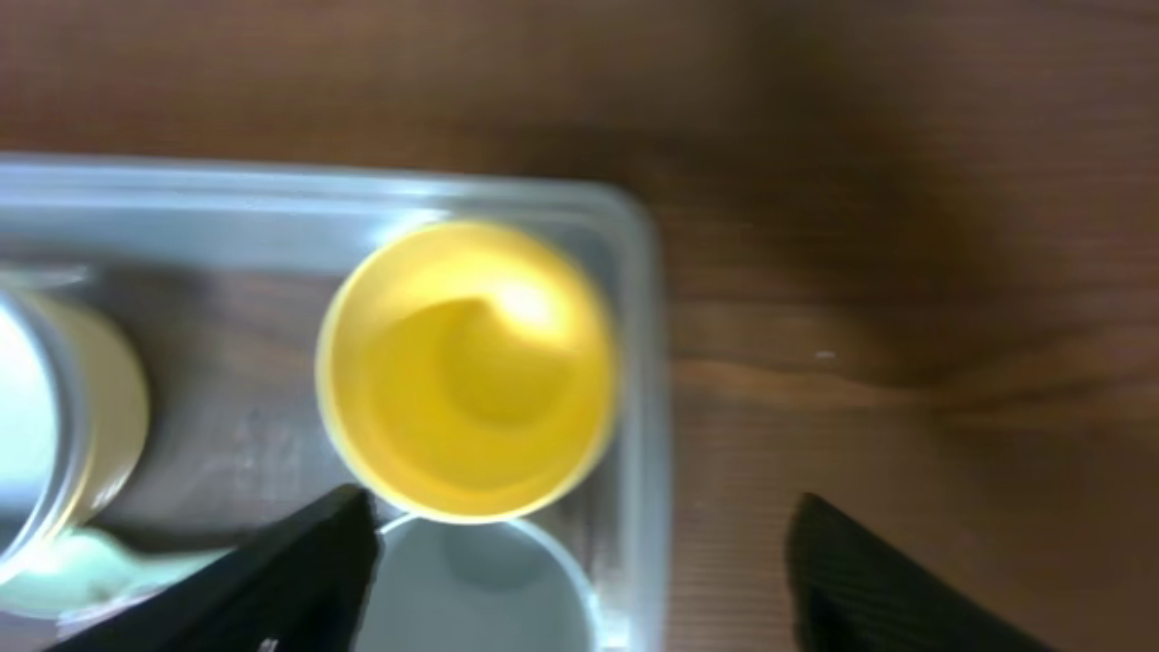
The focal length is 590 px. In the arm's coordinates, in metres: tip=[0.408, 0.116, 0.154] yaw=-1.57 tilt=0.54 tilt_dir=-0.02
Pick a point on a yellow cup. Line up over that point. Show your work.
Yellow cup: pixel (504, 446)
Spot straight below the gripper: (571, 479)
Gap right in the picture ≈ -0.019 m
Gap up in the picture ≈ 0.008 m
Picture right, in the arm's axes = (cos(yaw), sin(yaw)) = (cos(-1.57), sin(-1.57)) = (0.001, -1.000)
Picture up, in the arm's axes = (-sin(yaw), cos(yaw)) = (1.000, 0.001)
Move = gap right · picture right + gap up · picture up = -0.019 · (0.001, -1.000) + 0.008 · (1.000, 0.001) = (0.008, 0.019) m
Goal = tip + move = (0.408, 0.116) + (0.008, 0.019) = (0.416, 0.135) m
Distance to move = √(0.008² + 0.019²) = 0.021 m
Lined up before moving (within 0.02 m)? 0.021 ≥ 0.02, so no
